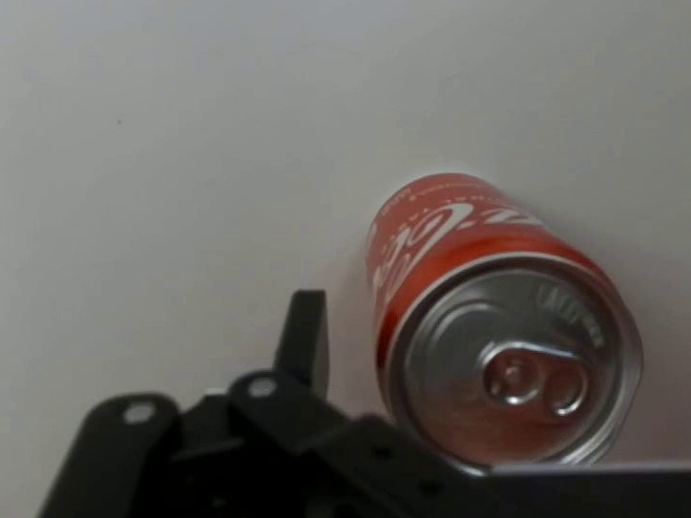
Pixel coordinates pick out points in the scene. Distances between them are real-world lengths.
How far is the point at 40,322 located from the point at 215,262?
6.6cm

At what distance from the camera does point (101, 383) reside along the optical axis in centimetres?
26.3

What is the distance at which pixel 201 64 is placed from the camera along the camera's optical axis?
0.233 meters

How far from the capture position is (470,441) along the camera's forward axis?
6.53 inches

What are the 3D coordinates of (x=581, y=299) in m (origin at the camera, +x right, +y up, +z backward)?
(0.055, -0.009, -0.159)

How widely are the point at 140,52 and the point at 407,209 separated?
3.99 inches

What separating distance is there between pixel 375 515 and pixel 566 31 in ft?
0.648

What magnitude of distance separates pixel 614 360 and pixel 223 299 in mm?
142

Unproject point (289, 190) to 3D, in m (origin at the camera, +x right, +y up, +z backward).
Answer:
(-0.019, 0.024, -0.245)

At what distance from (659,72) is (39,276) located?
0.228m

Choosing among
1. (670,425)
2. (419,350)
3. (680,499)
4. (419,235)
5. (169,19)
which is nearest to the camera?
(680,499)

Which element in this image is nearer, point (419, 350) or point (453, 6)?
point (419, 350)

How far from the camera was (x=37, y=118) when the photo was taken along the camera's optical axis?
0.775ft

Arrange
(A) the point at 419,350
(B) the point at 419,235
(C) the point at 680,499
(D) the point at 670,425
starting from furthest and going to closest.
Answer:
(D) the point at 670,425 > (B) the point at 419,235 > (A) the point at 419,350 > (C) the point at 680,499

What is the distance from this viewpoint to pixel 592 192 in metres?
0.249

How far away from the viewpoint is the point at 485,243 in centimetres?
16.3

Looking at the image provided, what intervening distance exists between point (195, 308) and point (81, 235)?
0.152 feet

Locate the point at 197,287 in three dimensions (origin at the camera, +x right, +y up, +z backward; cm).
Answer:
(-5.3, -1.0, -25.4)

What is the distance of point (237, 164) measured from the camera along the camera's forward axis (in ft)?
0.795

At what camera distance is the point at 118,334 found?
25.8cm

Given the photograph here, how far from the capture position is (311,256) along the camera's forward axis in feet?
0.827

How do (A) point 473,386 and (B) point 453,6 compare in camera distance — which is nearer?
(A) point 473,386

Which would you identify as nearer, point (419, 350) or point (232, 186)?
point (419, 350)
